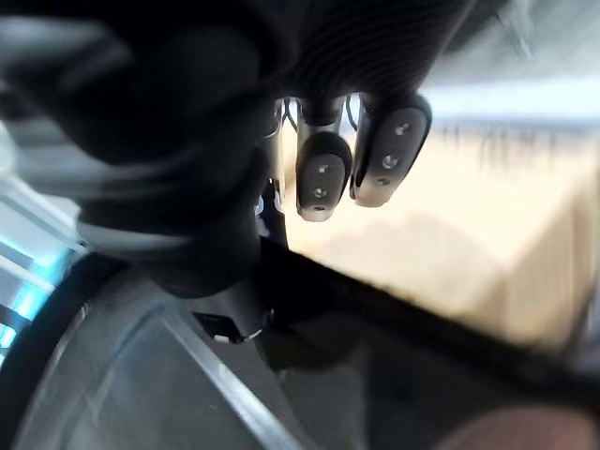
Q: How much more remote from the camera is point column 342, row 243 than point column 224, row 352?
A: 4.4 centimeters
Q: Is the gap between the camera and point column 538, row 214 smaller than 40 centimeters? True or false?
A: True
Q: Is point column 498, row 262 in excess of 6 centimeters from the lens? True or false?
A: True
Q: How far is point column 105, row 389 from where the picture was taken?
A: 14.4 centimeters
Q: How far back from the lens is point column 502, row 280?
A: 13.1 centimeters
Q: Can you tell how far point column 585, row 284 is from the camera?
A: 12.5 centimeters
